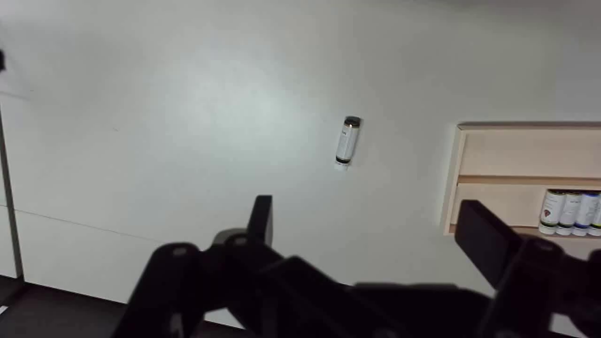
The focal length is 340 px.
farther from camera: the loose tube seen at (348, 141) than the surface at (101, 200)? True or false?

False.

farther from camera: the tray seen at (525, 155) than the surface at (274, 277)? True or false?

True.

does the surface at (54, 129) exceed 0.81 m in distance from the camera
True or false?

False.

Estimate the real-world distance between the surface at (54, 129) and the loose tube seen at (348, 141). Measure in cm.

~47.9 cm

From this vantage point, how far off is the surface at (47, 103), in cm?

Looks like 54.8 cm.

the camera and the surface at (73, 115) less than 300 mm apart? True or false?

False.

